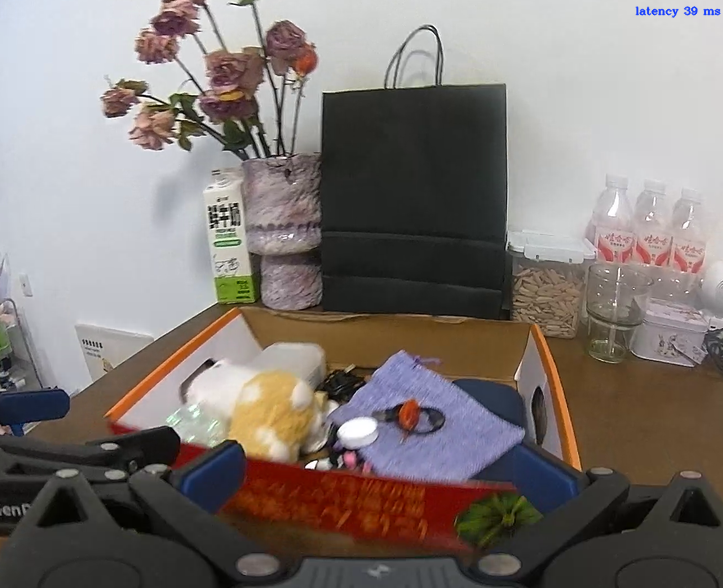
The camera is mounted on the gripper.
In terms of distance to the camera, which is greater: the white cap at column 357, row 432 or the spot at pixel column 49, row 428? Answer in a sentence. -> In terms of distance to the camera, between the white cap at column 357, row 432 and the spot at pixel column 49, row 428 the larger belongs to the spot at pixel column 49, row 428.
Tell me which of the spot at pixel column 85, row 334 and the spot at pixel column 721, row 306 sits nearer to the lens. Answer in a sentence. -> Weighing the spot at pixel column 85, row 334 against the spot at pixel column 721, row 306 for camera distance, the nearer is the spot at pixel column 721, row 306.
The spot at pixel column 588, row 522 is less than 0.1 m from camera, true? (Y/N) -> Y
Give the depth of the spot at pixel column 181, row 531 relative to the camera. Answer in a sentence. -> By my estimate, the spot at pixel column 181, row 531 is 0.057 m from the camera.
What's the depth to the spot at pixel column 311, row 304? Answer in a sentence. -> The spot at pixel column 311, row 304 sits 0.656 m from the camera.
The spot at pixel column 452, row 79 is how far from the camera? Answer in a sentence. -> From the lens, the spot at pixel column 452, row 79 is about 0.555 m away.
